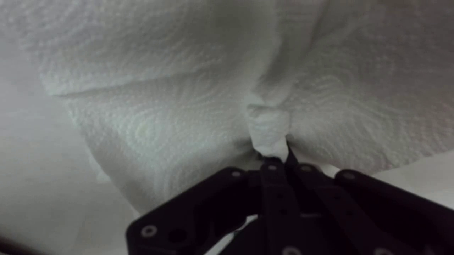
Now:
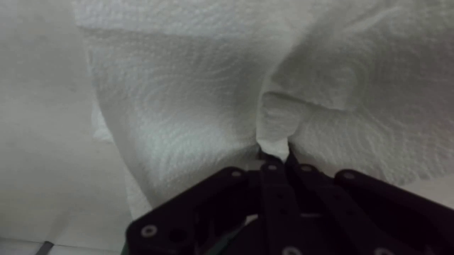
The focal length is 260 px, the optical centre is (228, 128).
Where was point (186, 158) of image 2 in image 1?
hidden
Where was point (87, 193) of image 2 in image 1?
hidden
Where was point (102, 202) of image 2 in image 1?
hidden
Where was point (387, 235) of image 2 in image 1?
on the gripper
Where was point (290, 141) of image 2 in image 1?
moved
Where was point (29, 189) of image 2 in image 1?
hidden
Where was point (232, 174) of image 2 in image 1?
on the gripper
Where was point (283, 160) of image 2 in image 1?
on the gripper
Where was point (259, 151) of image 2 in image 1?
moved
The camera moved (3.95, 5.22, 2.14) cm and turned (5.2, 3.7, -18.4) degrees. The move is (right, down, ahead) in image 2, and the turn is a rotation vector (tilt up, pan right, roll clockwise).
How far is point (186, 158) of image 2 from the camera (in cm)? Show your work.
Match in image 1: hidden, so can't triangulate
Estimated depth ≈ 15.6 cm
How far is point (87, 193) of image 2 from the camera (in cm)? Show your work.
Match in image 1: hidden, so can't triangulate
Estimated depth ≈ 24.9 cm
